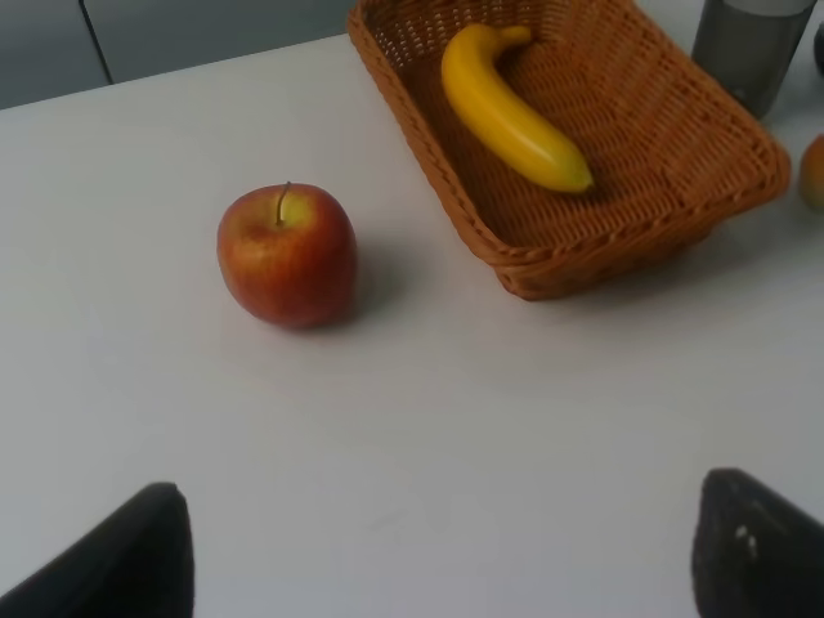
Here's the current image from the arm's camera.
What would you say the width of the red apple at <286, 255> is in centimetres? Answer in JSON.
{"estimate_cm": 7.6}
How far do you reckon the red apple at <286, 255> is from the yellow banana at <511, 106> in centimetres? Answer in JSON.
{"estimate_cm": 20.0}
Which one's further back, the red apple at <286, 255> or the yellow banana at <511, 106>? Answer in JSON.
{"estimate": "yellow banana"}
